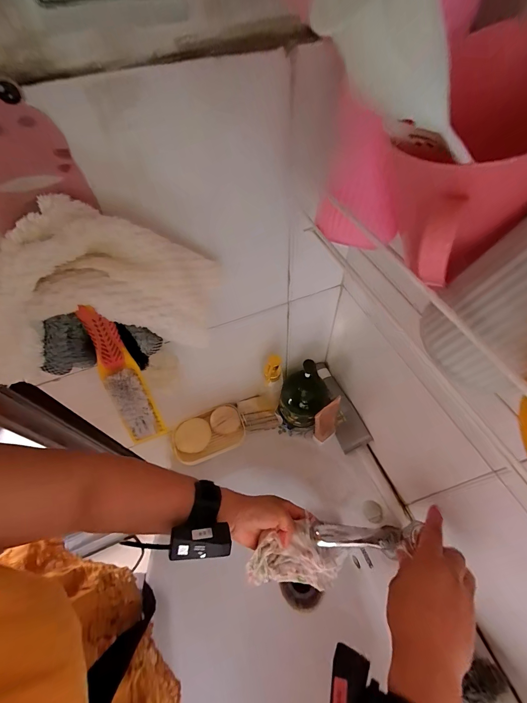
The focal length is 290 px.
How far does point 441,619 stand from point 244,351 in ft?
1.200

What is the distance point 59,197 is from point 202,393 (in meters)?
0.362

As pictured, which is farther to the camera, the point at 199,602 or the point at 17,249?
the point at 199,602

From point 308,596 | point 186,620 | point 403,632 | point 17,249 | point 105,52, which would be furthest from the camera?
point 308,596

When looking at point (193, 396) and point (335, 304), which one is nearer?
point (335, 304)

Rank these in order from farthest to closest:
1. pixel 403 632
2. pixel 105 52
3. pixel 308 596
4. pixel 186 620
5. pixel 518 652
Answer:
pixel 308 596
pixel 186 620
pixel 518 652
pixel 403 632
pixel 105 52

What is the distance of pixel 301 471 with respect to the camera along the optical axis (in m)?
0.518

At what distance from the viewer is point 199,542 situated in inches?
13.48

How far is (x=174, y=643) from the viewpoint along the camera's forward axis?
0.411 m

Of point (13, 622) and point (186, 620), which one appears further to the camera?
point (186, 620)

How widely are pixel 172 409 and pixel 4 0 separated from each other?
18.02 inches

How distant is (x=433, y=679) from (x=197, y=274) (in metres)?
0.375

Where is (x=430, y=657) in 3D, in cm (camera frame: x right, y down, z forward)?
(13.3, 24.5, 23.0)

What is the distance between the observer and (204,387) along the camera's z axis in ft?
1.659

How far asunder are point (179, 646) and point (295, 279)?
1.756 feet

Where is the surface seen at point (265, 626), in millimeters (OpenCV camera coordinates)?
(3, 404, 426)

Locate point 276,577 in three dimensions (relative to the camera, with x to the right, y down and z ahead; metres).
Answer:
(0.019, 0.321, 0.414)

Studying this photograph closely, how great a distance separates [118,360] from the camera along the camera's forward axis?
26.2cm

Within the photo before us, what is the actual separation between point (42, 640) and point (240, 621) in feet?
1.096

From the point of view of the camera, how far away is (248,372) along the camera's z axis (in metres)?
0.509

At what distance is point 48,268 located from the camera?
0.662 feet

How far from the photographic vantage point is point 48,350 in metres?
0.253

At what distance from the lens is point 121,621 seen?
1.122 ft
